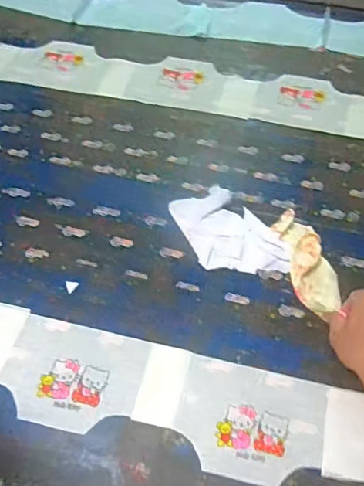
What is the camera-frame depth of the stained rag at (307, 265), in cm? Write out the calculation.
Opposite edges: (283, 213), (330, 319)
Real span across the line of sight ≈ 16.6 cm
Span in pixels = √((330 - 283)² + (319 - 213)²) = 116 px
Focal length ≈ 460 px
Depth = focal length × real span / span in pixels = 460 × 16.6 / 116 = 65.8 cm
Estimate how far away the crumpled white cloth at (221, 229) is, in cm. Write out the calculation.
Opposite edges: (168, 204), (288, 272)
Real span across the line of sight ≈ 20.3 cm
Span in pixels = √((288 - 168)² + (272 - 204)²) = 138 px
Depth = focal length × real span / span in pixels = 460 × 20.3 / 138 = 67.7 cm
